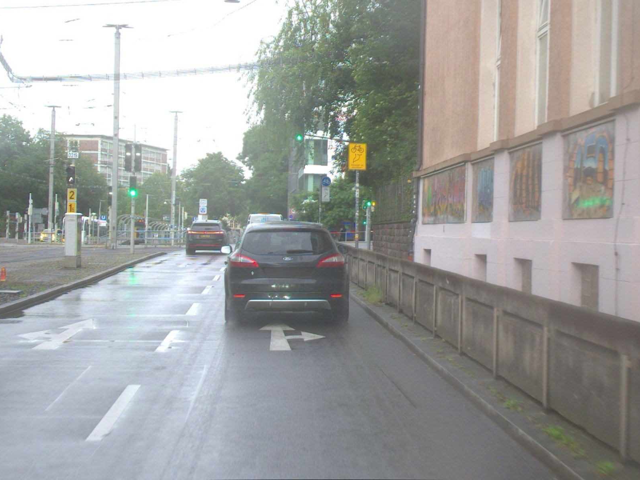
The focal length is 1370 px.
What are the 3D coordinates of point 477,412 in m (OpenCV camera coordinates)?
(1.24, 1.34, 10.74)

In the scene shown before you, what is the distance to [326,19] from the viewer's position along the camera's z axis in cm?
5484

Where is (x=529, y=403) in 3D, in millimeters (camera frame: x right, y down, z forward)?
(1577, 1227, 10346)

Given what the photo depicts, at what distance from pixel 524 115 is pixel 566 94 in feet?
12.2

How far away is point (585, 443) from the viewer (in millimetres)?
8485

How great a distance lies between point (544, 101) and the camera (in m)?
23.2

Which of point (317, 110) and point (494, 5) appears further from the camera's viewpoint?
point (317, 110)

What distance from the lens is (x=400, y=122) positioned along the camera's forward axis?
1700 inches

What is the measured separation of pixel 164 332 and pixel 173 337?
61cm

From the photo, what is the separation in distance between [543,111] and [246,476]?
52.6 feet

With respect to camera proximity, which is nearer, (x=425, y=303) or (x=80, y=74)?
(x=425, y=303)

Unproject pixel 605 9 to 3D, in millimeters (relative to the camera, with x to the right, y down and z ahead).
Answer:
(3961, -3181, 18989)

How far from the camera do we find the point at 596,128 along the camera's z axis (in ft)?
58.9

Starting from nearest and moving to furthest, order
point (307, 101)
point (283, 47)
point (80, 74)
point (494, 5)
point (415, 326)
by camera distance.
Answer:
point (415, 326), point (494, 5), point (80, 74), point (307, 101), point (283, 47)

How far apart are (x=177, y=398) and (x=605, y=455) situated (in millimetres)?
4350

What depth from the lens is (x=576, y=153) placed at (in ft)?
63.0

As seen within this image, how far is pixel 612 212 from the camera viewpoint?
1692cm

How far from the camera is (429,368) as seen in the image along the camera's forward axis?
13.8m

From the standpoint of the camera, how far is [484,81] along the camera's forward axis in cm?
2781

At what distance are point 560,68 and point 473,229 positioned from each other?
20.8 feet

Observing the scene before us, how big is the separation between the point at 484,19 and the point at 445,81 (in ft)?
21.0

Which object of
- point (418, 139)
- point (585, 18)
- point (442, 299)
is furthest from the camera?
point (418, 139)
